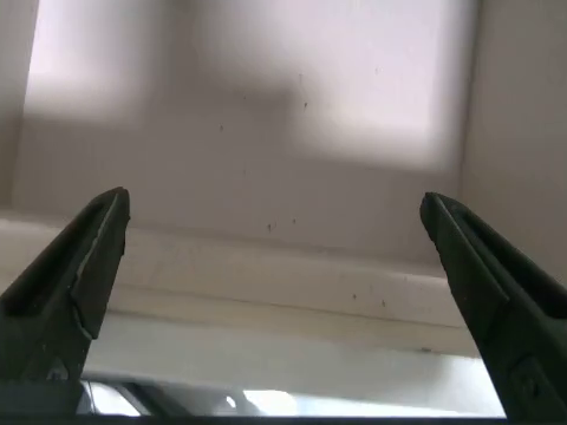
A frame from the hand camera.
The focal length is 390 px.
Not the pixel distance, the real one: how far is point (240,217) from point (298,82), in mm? 112 mm.
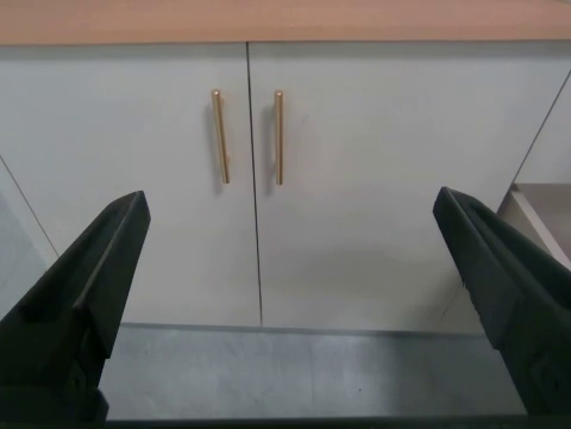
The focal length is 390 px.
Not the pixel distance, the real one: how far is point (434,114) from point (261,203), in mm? 301 mm.
